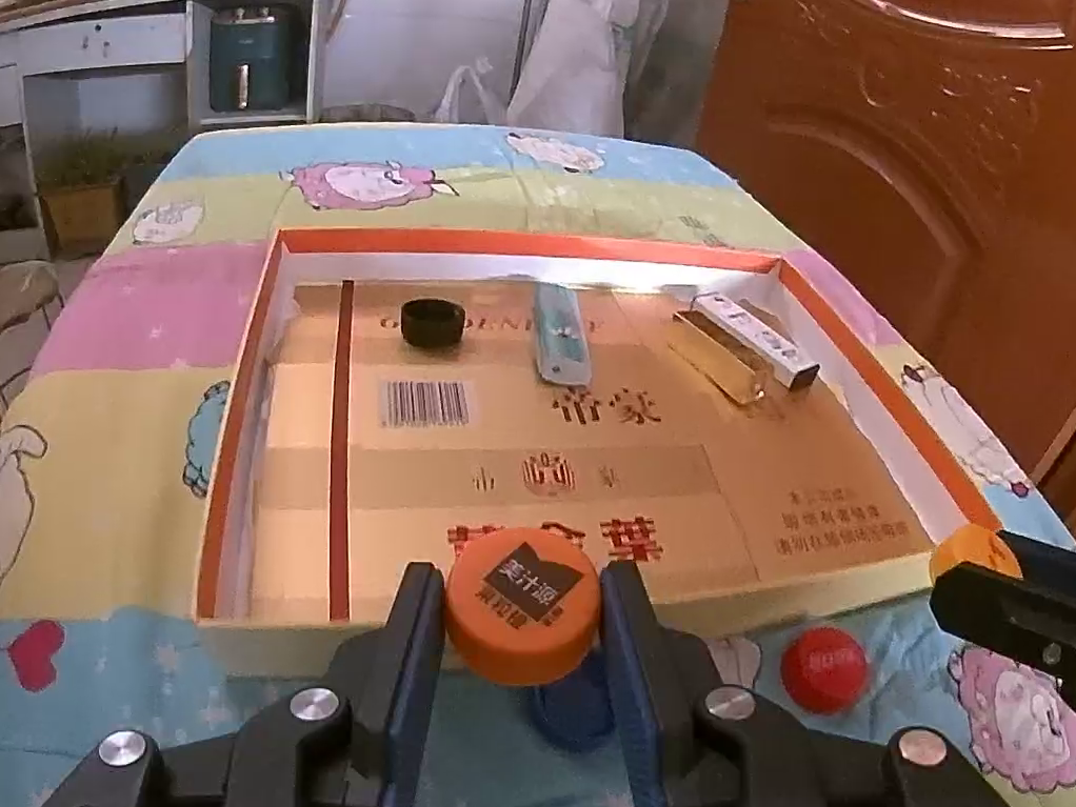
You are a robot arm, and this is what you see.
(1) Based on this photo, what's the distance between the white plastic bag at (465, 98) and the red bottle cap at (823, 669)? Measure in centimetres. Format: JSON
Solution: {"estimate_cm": 130.0}
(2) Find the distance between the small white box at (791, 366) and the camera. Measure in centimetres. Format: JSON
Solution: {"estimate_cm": 31.4}
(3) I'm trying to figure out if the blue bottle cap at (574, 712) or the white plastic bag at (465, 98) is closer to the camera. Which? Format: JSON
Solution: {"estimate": "blue bottle cap"}
